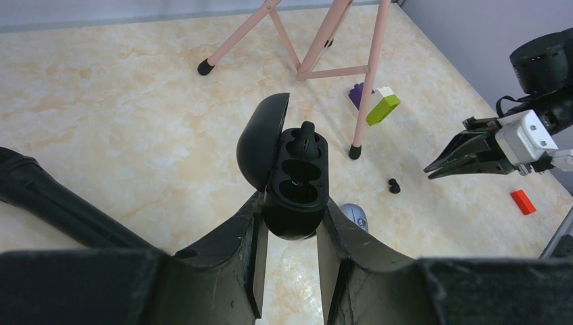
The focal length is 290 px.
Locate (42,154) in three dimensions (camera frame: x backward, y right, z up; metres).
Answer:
(-0.339, -0.293, 0.010)

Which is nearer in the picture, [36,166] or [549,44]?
[36,166]

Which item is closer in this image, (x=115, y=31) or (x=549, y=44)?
(x=549, y=44)

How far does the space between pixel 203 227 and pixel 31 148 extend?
0.219 meters

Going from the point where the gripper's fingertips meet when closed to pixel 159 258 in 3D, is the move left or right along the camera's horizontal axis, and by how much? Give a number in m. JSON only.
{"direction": "left", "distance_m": 0.016}

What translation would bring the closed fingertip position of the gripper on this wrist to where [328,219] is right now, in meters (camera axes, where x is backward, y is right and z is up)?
(0.044, 0.013, -0.001)

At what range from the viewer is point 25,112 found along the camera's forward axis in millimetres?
355

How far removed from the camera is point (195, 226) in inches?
14.21

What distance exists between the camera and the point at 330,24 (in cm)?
42.6

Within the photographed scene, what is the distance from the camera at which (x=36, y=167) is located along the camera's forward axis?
0.990 ft

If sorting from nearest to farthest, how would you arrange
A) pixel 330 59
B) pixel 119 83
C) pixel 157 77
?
pixel 119 83
pixel 157 77
pixel 330 59

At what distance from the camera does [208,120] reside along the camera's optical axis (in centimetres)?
44.1

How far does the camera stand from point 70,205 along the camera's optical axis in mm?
295

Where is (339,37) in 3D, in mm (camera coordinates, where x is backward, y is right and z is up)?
(-677, 112, 290)

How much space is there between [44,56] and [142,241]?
12.05 inches

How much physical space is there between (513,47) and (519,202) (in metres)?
0.409

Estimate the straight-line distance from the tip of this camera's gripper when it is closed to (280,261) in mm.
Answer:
252

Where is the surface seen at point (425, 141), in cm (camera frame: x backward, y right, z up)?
(-60.2, 27.8, 4.4)

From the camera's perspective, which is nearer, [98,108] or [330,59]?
[98,108]

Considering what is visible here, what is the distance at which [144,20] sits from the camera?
1.662ft

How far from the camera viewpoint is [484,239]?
0.525m

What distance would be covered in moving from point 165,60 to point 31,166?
0.248m

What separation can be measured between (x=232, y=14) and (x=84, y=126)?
0.370 meters

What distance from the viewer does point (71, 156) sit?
349 mm

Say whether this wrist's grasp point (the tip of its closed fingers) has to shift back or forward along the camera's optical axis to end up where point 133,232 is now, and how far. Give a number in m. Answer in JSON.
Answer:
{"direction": "forward", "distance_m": 0.164}

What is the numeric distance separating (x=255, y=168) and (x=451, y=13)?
3.137 ft

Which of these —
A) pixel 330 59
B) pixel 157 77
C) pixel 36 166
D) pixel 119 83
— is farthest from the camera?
pixel 330 59
